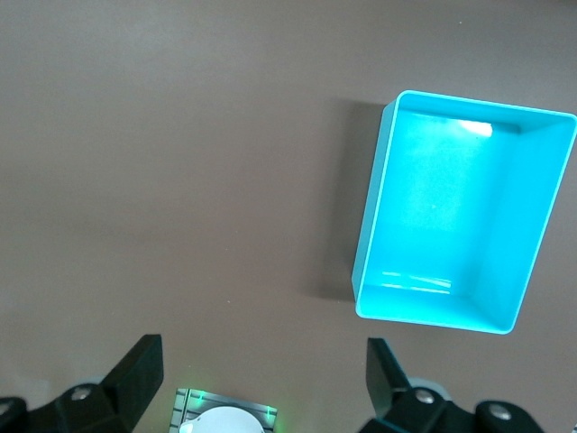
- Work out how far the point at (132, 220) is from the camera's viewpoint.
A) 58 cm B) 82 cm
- A) 58 cm
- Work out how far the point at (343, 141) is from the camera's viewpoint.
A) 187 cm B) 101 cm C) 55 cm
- C) 55 cm
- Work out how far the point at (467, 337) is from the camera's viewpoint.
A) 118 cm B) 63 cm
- B) 63 cm
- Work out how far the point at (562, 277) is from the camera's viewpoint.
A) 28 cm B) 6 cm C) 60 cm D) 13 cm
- C) 60 cm
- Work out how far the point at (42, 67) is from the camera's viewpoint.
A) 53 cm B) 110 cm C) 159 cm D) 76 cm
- A) 53 cm
